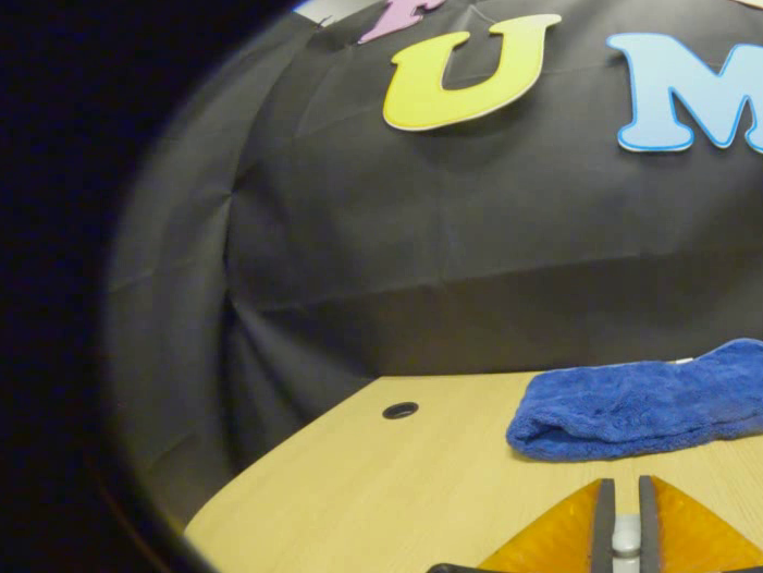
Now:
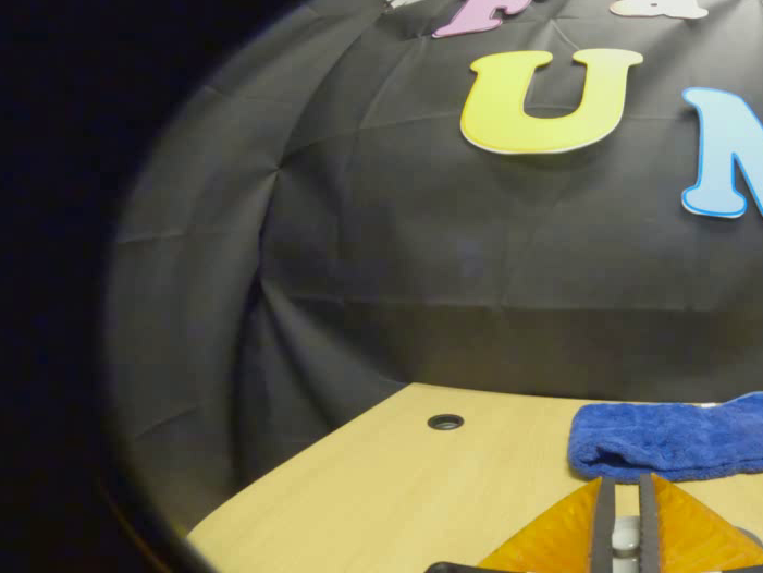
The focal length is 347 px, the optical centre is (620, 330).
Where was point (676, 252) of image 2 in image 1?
[620, 196]
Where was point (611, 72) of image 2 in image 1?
[528, 35]
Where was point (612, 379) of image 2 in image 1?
[576, 344]
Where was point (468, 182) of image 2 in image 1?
[397, 165]
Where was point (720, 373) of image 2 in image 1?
[697, 323]
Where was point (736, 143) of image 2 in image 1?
[672, 77]
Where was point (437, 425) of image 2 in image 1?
[392, 415]
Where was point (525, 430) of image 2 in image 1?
[475, 411]
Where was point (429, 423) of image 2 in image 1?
[385, 413]
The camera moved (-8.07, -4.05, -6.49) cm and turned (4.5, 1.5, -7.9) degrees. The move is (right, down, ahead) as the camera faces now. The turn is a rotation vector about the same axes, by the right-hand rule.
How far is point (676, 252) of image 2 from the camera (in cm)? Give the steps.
Same point in image 1: (620, 196)
Lens distortion: too large to triangulate
Depth by eye ≈ 58.6 cm
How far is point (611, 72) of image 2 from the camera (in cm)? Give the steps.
Same point in image 1: (528, 35)
Lens distortion: too large to triangulate
Depth by eye ≈ 51.4 cm
